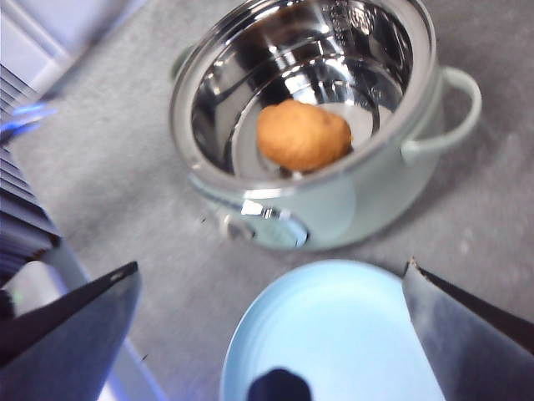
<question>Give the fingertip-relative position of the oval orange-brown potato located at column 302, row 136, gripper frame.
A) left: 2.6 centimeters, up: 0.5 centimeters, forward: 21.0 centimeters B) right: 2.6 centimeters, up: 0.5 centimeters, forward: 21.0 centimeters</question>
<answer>B</answer>
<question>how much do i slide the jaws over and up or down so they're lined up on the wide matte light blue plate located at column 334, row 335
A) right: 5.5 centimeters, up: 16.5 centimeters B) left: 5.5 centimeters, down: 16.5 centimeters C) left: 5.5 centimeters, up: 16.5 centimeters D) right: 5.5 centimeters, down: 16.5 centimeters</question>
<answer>D</answer>
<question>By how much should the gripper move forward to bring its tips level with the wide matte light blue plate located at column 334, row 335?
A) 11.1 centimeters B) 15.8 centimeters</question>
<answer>B</answer>
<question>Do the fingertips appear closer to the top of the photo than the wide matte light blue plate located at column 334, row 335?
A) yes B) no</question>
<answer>A</answer>
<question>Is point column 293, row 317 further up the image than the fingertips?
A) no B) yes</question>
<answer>A</answer>
